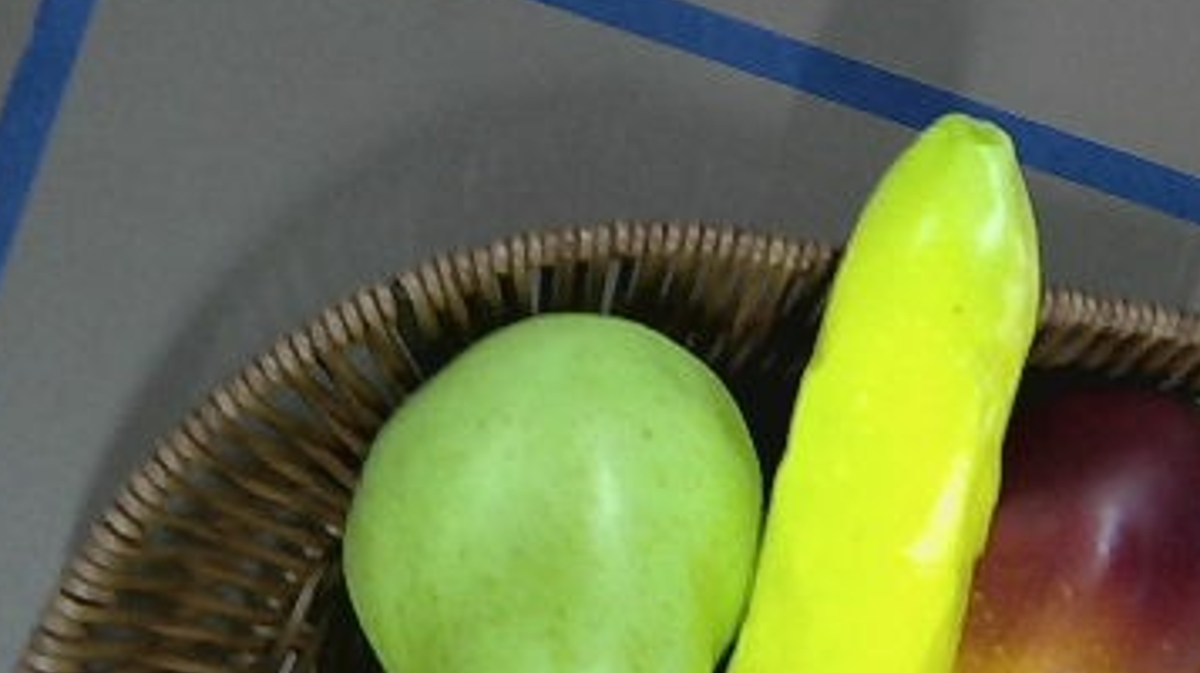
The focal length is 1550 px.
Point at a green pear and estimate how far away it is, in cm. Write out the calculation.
Position in the image: (556, 509)
Edges: (361, 482), (730, 637)
Apparent size = sqrt((730 - 361)^2 + (637 - 482)^2) = 400 px
True size ≈ 6.7 cm
Depth = focal length * true size / apparent size = 1550 * 6.7 / 400 = 26.0 cm
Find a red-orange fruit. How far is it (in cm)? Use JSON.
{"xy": [1110, 577], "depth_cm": 27.9}
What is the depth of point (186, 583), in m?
0.282
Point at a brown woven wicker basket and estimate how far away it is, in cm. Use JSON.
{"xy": [200, 627], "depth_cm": 28.9}
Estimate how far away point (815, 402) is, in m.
0.264
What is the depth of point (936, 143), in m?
0.268
